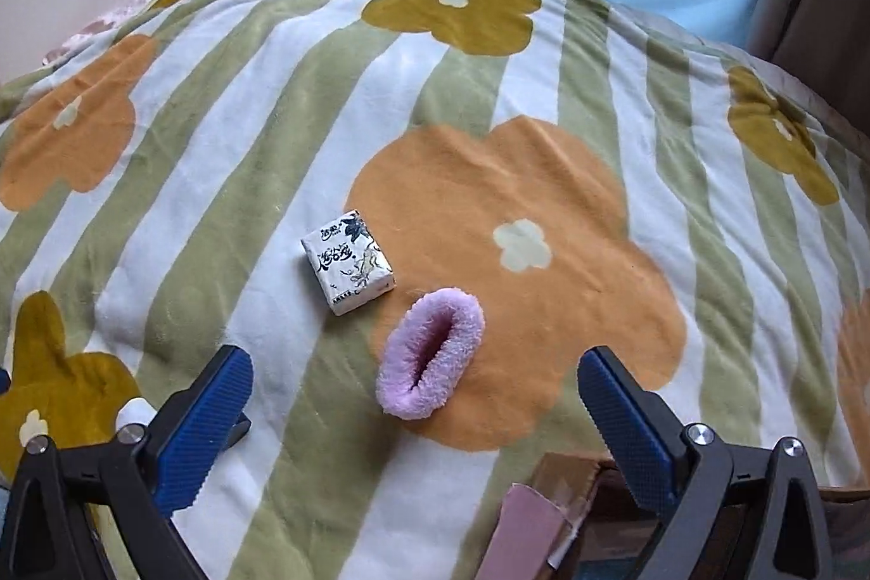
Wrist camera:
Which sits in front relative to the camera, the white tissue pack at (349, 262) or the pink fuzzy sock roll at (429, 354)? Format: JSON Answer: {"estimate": "pink fuzzy sock roll"}
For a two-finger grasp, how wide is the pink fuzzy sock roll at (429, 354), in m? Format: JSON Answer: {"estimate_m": 0.045}
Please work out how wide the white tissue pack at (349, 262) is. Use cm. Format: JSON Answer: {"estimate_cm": 4.8}
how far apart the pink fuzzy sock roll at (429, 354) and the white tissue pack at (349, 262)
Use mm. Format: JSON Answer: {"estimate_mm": 86}
